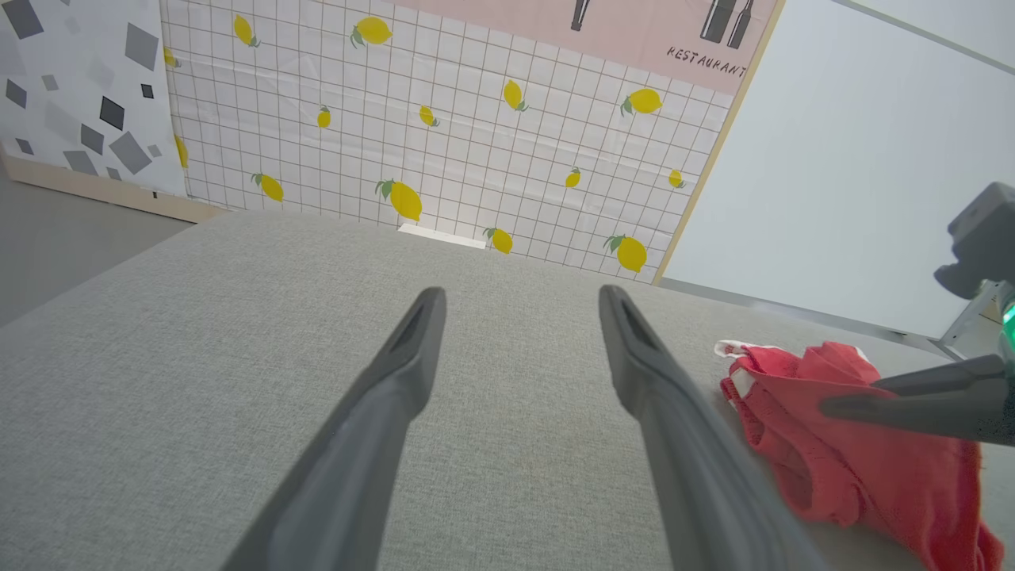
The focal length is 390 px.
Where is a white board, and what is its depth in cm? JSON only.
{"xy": [868, 145], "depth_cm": 93.9}
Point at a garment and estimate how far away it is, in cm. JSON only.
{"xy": [844, 450], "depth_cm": 21.2}
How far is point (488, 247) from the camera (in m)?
0.996
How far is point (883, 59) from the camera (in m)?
0.846
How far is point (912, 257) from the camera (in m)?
1.077
